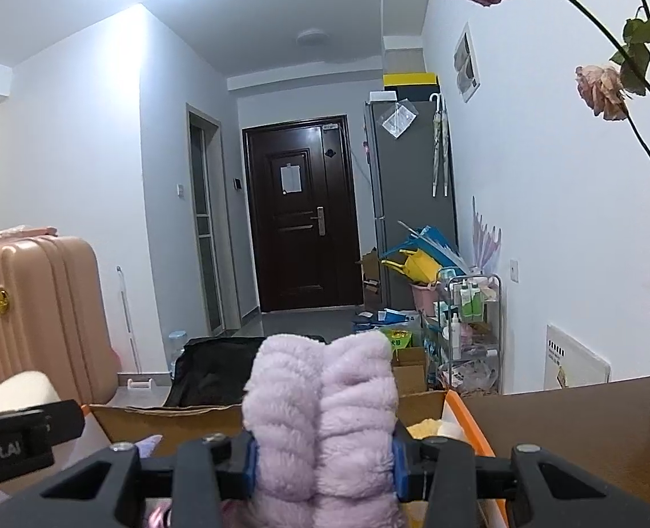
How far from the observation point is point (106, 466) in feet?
0.243

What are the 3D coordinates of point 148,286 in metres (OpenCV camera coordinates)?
(-1.142, 0.120, 2.589)

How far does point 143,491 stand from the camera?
0.264 feet

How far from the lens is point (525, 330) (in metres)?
1.503

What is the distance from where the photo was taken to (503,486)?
0.264ft

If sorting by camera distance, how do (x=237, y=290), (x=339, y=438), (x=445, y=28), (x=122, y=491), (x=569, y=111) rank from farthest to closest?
(x=237, y=290), (x=445, y=28), (x=569, y=111), (x=339, y=438), (x=122, y=491)

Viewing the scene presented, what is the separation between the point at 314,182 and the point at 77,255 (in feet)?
14.150

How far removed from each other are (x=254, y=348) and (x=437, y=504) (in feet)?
3.857

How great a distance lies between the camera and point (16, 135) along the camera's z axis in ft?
8.509

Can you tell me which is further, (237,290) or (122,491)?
(237,290)

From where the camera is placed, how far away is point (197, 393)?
1187 mm

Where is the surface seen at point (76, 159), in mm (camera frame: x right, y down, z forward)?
(-1722, -782, 2553)

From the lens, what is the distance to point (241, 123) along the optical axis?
4.623m

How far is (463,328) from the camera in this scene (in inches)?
73.84

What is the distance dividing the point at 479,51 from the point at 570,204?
103.4cm

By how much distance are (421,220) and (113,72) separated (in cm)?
238.4

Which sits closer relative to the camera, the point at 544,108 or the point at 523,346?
the point at 544,108

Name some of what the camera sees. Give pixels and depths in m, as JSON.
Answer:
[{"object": "sponge", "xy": [16, 394], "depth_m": 0.152}, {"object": "fluffy lilac plush cloth", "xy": [325, 434], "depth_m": 0.109}, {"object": "box", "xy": [165, 422], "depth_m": 0.331}]
